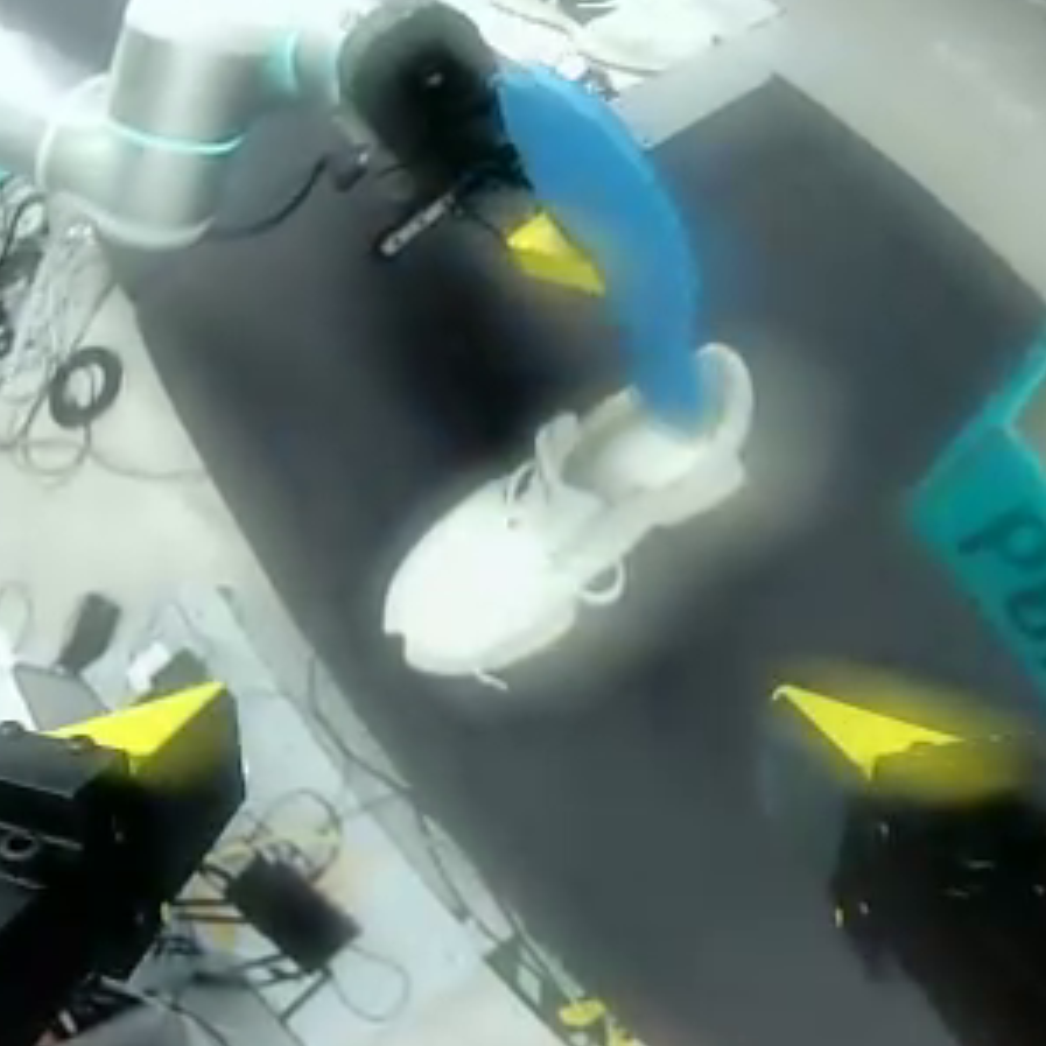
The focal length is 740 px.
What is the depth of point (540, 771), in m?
0.458
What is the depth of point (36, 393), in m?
1.467
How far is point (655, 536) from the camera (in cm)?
51.9
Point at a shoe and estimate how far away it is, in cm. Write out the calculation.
Location: (529, 554)
Opposite edges: (411, 663), (744, 369)
Size in pixels = sqrt((744 - 411)^2 + (663 - 369)^2) = 444 px
True size: about 27.5 cm
Depth = focal length * true size / size in pixels = 740 * 27.5 / 444 = 45.8 cm
